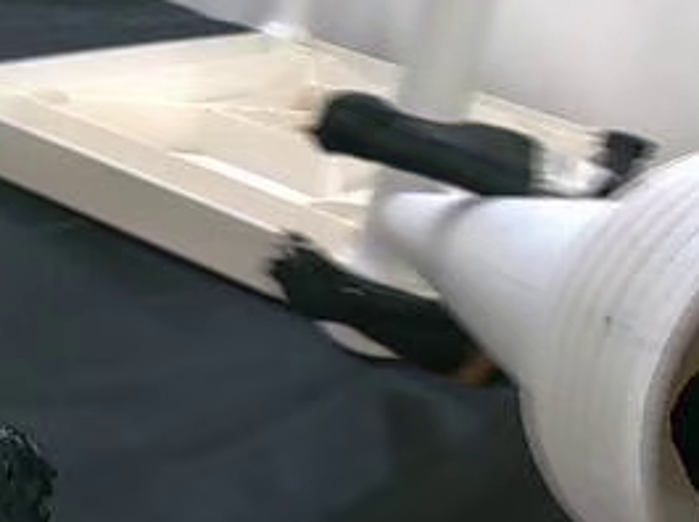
* **front-most of pixel (35, 322), pixel (209, 61):** pixel (35, 322)
* **larger camera distance pixel (106, 199) or pixel (175, 330):** pixel (106, 199)
* **depth to pixel (415, 454) (mm):** 467
* **pixel (91, 420) camera distance (mm):** 432
* **pixel (222, 88) z distance from camera (mm):** 881
